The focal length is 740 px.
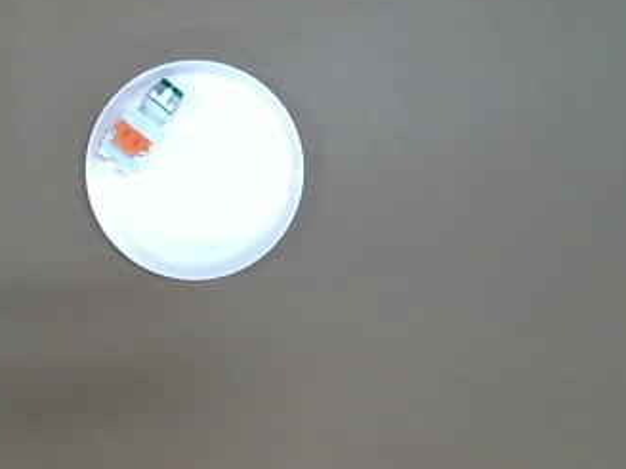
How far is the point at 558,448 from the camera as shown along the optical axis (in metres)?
0.706

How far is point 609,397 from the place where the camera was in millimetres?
709

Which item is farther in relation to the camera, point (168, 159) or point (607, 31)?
point (607, 31)

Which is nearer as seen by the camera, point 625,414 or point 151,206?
point 151,206

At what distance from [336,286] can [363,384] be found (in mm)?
92

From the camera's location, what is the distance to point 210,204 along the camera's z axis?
636 millimetres

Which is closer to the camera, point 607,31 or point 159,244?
point 159,244

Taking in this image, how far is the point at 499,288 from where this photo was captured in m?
0.685

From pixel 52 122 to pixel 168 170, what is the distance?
10.8cm

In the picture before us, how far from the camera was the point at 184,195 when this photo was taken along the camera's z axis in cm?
63.3

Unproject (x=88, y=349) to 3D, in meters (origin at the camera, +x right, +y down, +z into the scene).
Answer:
(-0.199, 0.103, 0.634)

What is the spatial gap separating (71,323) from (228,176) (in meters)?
0.190

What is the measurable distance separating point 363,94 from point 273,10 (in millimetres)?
104

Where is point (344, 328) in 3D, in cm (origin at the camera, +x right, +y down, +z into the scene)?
(2.6, 8.4, 66.7)

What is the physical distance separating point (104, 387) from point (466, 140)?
386 millimetres

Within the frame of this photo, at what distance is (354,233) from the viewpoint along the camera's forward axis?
0.661 metres

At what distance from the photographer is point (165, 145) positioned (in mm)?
626

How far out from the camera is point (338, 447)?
67.5 centimetres

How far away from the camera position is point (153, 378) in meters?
0.645

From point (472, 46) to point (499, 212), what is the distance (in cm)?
14.5

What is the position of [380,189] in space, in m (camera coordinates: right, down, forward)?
(0.056, -0.039, 0.661)
